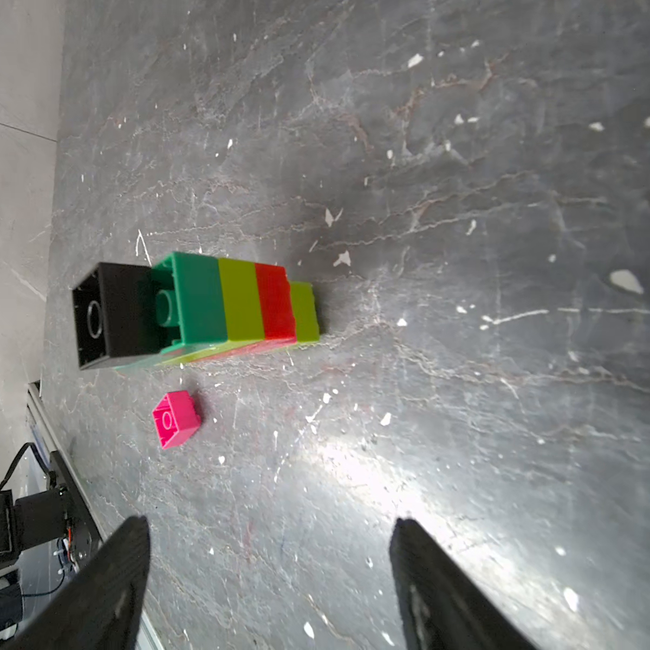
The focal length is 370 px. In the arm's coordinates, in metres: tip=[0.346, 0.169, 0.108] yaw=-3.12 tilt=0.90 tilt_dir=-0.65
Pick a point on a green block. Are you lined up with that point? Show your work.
Green block: pixel (303, 290)
Spot straight below the gripper: (431, 455)
Error right in the image ≈ -0.061 m
Error up in the image ≈ 0.073 m
Image right, in the arm's axes = (cos(yaw), sin(yaw)) = (cos(-3.12), sin(-3.12)) = (-1.000, -0.022)
Image up, in the arm's axes = (-sin(yaw), cos(yaw)) = (0.022, -1.000)
Move = error right · image right + error up · image up = -0.061 · (-1.000, -0.022) + 0.073 · (0.022, -1.000) = (0.063, -0.072) m
Target = tip + move = (0.346, 0.169) + (0.063, -0.072) = (0.409, 0.097) m
Length of the move = √(0.063² + (-0.072)²) = 0.096 m
Lined up (within 0.02 m)? 0.096 ≥ 0.02, so no
